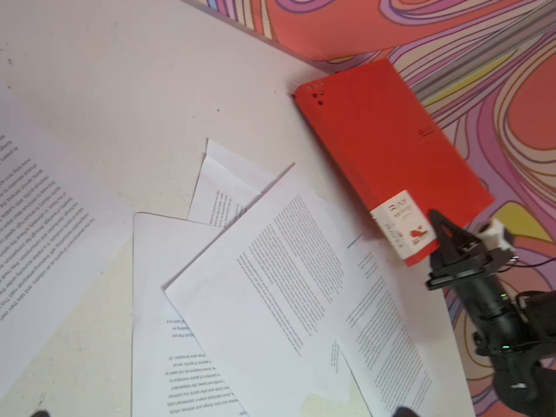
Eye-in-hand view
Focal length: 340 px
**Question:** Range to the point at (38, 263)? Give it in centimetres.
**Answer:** I'd estimate 24.4 cm.

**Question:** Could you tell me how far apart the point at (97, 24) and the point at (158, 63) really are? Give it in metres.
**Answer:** Estimated: 0.075 m.

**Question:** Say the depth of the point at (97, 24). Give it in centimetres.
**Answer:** Roughly 35.7 cm.

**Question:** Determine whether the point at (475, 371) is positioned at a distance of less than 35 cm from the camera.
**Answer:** no

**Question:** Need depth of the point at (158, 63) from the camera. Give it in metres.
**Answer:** Roughly 0.403 m from the viewpoint.

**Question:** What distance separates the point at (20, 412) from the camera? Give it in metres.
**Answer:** About 0.206 m from the camera.

